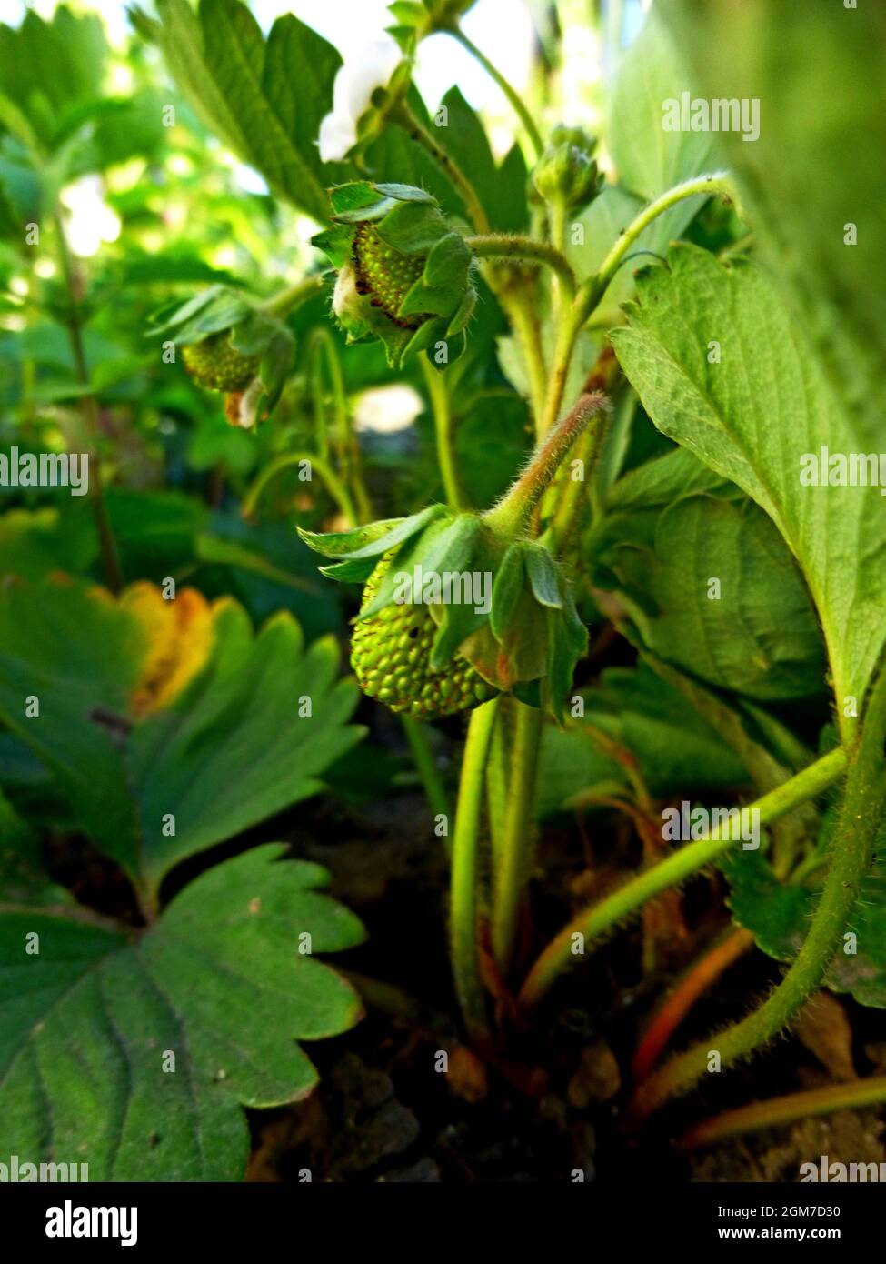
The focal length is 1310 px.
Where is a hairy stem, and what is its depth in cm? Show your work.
Position in the image: (89, 414)
Edges: (58, 209), (115, 592)
Size in pixels = sqrt((115 - 58)**2 + (592 - 209)**2) = 387 px
Real size ~ 7.1 cm
Depth = focal length * real size / size in pixels = 1310 * 7.1 / 387 = 24.0 cm
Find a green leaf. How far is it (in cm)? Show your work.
Position in the image: (649, 135)
Edges: (649, 14), (663, 246)
Size in pixels = sqrt((663 - 649)**2 + (246 - 14)**2) = 232 px
Real size ~ 2.8 cm
Depth = focal length * real size / size in pixels = 1310 * 2.8 / 232 = 15.8 cm
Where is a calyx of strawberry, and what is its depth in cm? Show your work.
Position in the image: (477, 586)
Edges: (300, 532), (578, 616)
Size in pixels = sqrt((578 - 300)**2 + (616 - 532)**2) = 290 px
Real size ~ 2.6 cm
Depth = focal length * real size / size in pixels = 1310 * 2.6 / 290 = 11.7 cm
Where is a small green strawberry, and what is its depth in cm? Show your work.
Position in the image: (398, 271)
Edges: (353, 181), (445, 363)
Size in pixels = sqrt((445 - 353)**2 + (363 - 181)**2) = 204 px
Real size ~ 1.9 cm
Depth = focal length * real size / size in pixels = 1310 * 1.9 / 204 = 12.2 cm
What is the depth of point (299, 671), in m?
0.194
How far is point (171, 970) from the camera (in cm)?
15.6
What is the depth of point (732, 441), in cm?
12.3
